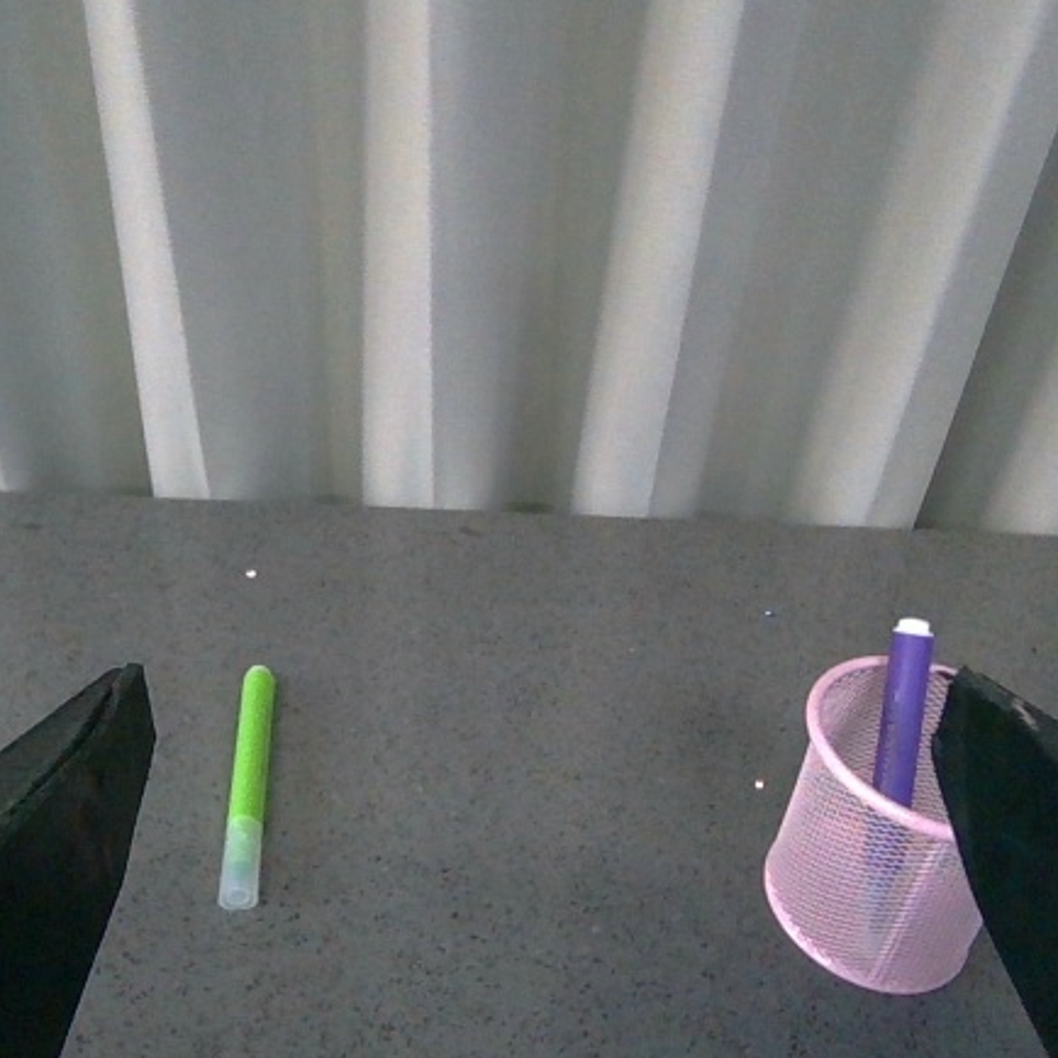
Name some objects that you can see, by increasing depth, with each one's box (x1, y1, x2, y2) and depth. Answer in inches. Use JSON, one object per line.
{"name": "pink mesh cup", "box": [765, 656, 982, 995], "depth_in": 13.9}
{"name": "purple marker", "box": [873, 617, 934, 807], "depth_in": 14.8}
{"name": "green marker", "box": [219, 666, 275, 912], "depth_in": 15.7}

